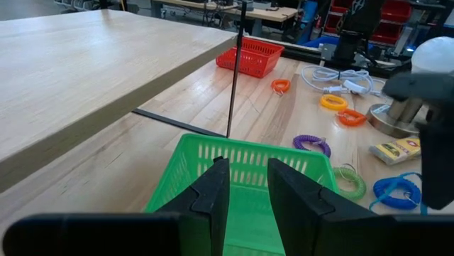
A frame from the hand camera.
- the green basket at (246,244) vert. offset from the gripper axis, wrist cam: down 8 cm
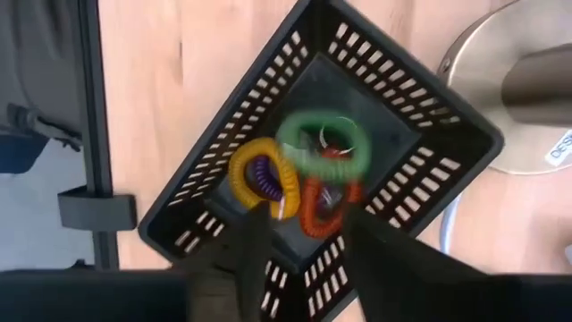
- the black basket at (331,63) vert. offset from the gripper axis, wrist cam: up 5 cm
